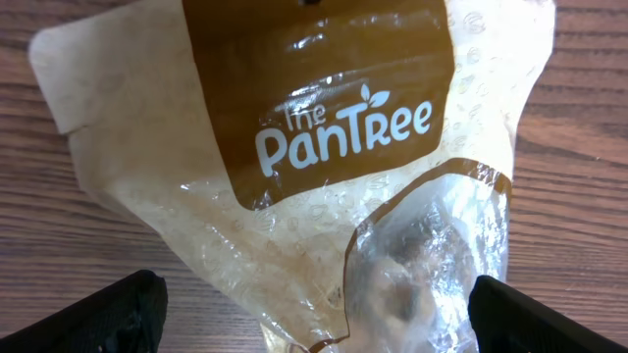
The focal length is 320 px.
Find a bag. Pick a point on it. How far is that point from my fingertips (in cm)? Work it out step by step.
Where the fingertips would meet: at (311, 290), depth: about 9.5 cm
Bag: at (288, 127), depth: about 10.8 cm
Ahead = object depth - fingertip depth = 10.8 - 9.5 = 1.3 cm
Right of the fingertips: about -0.8 cm
Down from the fingertips: about -5.0 cm
Total distance = sqrt(ahead^2 + right^2 + down^2) = sqrt(1.3^2 + (-0.8)^2 + (-5.0)^2) = 5.2 cm
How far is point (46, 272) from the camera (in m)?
0.128
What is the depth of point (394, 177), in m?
0.123
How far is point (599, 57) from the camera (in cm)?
12.0
